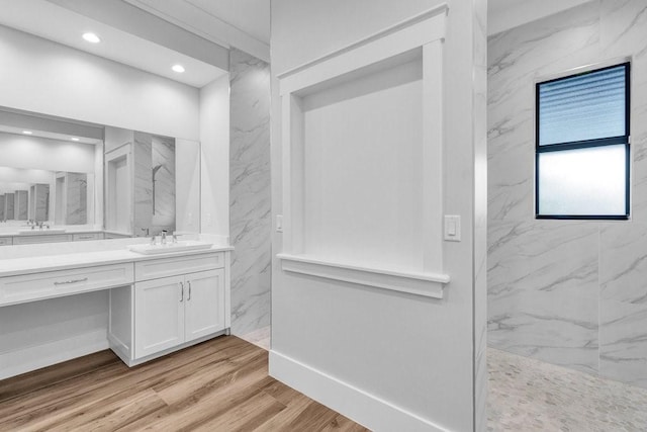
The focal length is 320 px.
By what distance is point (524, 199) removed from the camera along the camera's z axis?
2719 mm

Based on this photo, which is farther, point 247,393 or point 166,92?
point 166,92

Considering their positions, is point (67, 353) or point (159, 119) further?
point (159, 119)

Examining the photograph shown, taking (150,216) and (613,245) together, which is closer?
(613,245)

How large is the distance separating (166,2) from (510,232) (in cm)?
353

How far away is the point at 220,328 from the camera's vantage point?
3.16 metres

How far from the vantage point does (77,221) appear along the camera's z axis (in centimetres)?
275

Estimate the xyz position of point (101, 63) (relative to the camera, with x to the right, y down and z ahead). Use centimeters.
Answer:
(-197, -136, 284)

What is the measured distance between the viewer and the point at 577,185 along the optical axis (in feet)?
8.34

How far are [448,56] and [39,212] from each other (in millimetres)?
3163

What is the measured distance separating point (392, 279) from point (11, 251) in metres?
2.82

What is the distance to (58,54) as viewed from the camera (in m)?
2.60

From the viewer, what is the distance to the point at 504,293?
111 inches

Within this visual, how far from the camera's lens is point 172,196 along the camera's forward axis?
3.33 metres

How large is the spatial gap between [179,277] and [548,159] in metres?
3.32

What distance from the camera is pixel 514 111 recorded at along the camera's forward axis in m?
2.75

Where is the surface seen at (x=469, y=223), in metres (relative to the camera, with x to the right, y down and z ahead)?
(0.69, 0.03, 1.50)

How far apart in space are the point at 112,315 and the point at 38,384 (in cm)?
65

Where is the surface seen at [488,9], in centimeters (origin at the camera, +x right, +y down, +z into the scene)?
(143, -178, 275)

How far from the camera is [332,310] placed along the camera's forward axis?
2.08 metres

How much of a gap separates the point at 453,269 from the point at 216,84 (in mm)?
2997

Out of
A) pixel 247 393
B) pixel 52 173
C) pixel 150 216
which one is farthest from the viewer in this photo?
pixel 150 216

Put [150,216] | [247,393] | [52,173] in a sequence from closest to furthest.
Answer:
[247,393], [52,173], [150,216]
